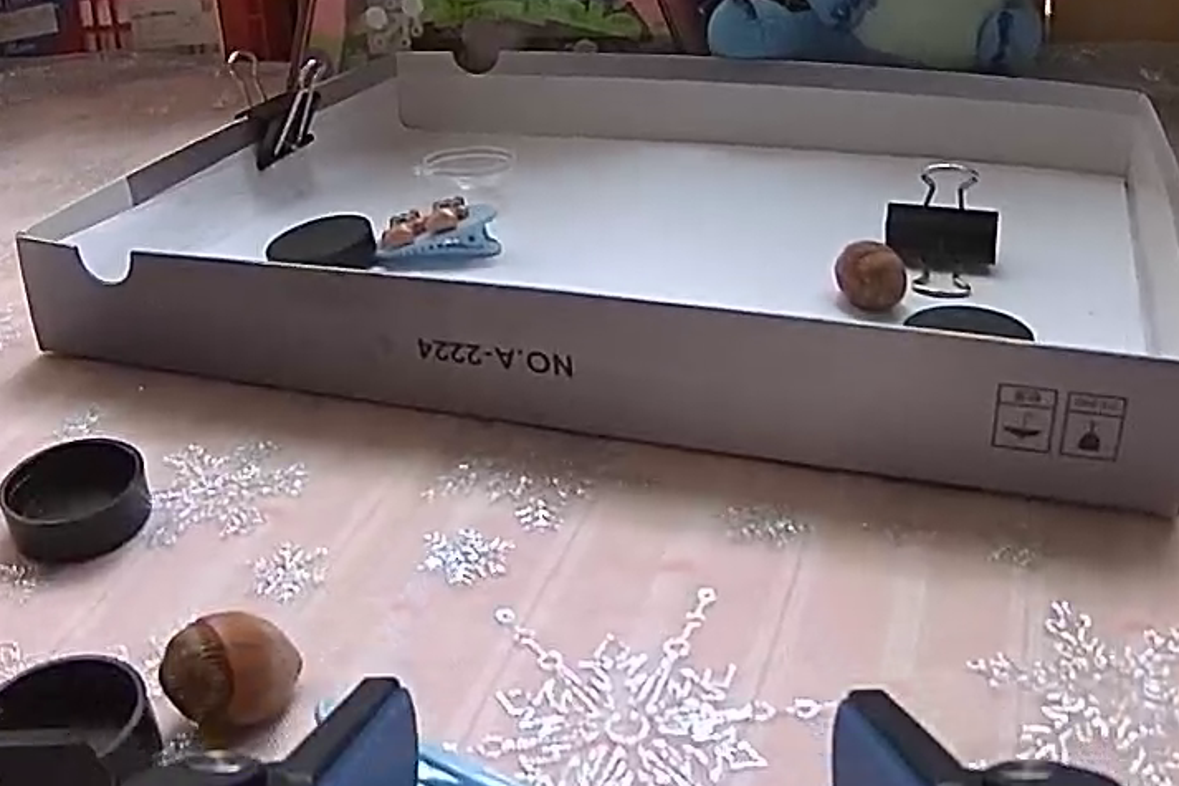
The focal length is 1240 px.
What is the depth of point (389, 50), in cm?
50.9
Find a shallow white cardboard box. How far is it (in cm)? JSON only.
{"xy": [683, 204], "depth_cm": 40.2}
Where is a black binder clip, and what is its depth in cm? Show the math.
Pixel: (941, 240)
Edges: (885, 230), (996, 230)
Span in the image = 996 − 885 = 111 px
Physical span ≈ 3.3 cm
Depth = focal length × physical span ÷ span in the image = 1240 × 3.3 ÷ 111 = 36.9 cm
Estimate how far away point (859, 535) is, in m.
0.241
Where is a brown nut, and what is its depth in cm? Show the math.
Pixel: (233, 667)
Edges: (185, 627), (277, 718)
Span in the image = √((277 − 185)² + (718 − 627)²) = 129 px
Physical span ≈ 2.1 cm
Depth = focal length × physical span ÷ span in the image = 1240 × 2.1 ÷ 129 = 20.2 cm
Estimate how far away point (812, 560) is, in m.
0.234
